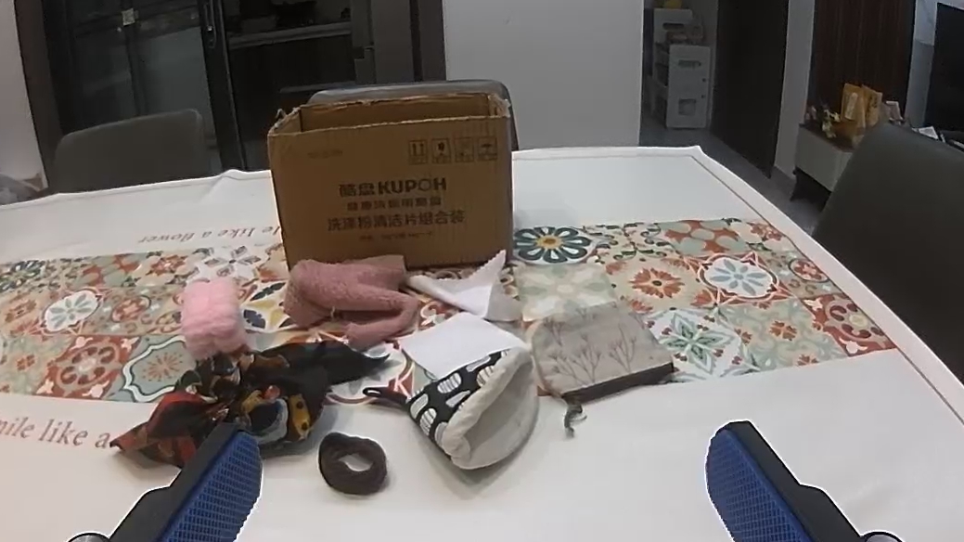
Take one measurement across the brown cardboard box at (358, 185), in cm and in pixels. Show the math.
Real span: about 22.8 cm
Edges: (274, 191), (510, 175)
Span in pixels = sqrt((510 - 274)^2 + (191 - 175)^2) = 237 px
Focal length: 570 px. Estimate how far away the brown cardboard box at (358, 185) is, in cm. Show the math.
Depth = focal length * real span / span in pixels = 570 * 22.8 / 237 = 54.8 cm
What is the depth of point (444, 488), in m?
0.334
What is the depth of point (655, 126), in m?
3.690
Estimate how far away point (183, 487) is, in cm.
8.3
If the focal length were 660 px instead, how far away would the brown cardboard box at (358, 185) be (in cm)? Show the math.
Depth = focal length * real span / span in pixels = 660 * 22.8 / 237 = 63.5 cm
